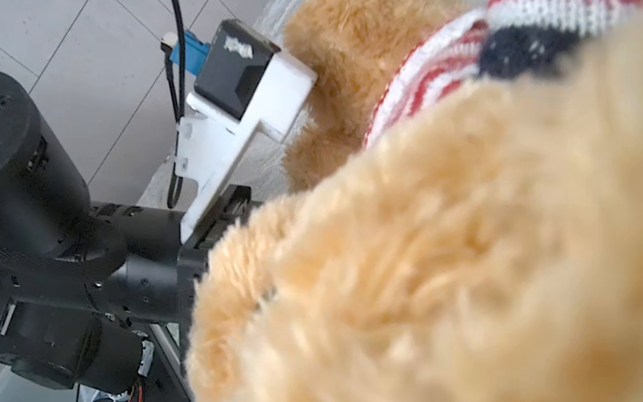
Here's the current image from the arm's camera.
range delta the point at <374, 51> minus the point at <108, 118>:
-50.2 centimetres
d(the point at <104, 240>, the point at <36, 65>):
52.4 centimetres
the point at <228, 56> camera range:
21.2 centimetres
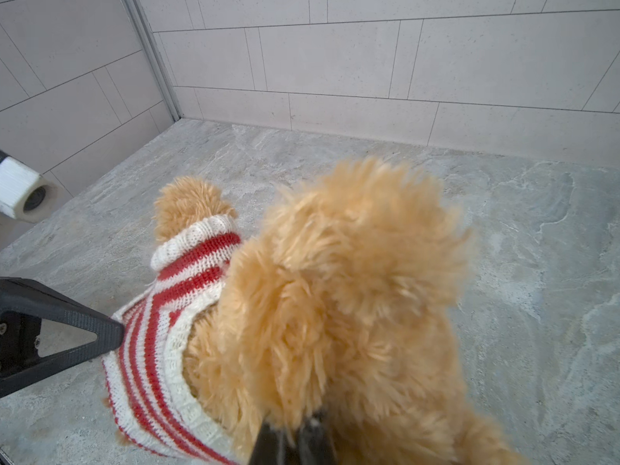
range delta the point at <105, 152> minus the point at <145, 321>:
52.7 centimetres
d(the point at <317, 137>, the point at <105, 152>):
55.9 centimetres
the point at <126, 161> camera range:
64.3 centimetres
